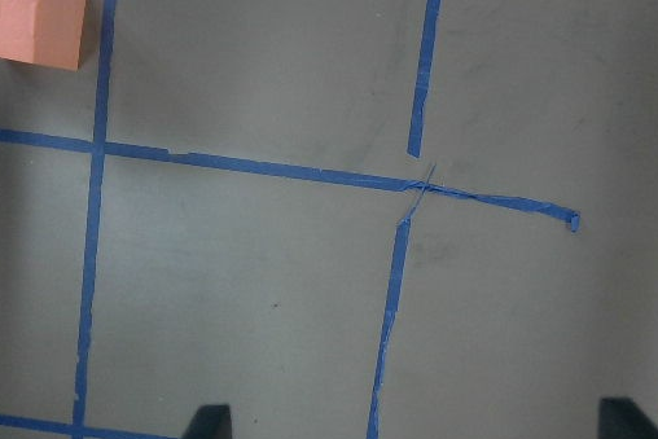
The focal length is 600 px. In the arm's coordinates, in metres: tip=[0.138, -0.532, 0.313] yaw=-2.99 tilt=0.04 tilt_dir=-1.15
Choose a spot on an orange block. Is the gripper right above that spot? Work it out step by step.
Orange block: pixel (25, 16)
Spot straight below the gripper: (389, 244)
Gap right in the image ≈ -0.240 m
Gap up in the image ≈ 0.167 m
Image right, in the arm's axes = (cos(yaw), sin(yaw)) = (cos(-2.99), sin(-2.99)) = (-0.989, -0.151)
Image up, in the arm's axes = (-sin(yaw), cos(yaw)) = (0.151, -0.989)
Move = gap right × image right + gap up × image up = -0.240 × (-0.989, -0.151) + 0.167 × (0.151, -0.989) = (0.263, -0.129) m
Goal = tip + move = (0.138, -0.532) + (0.263, -0.129) = (0.401, -0.661) m
Distance to move = √(0.263² + (-0.129)²) = 0.293 m
Lined up (within 0.02 m)? 0.293 ≥ 0.02, so no
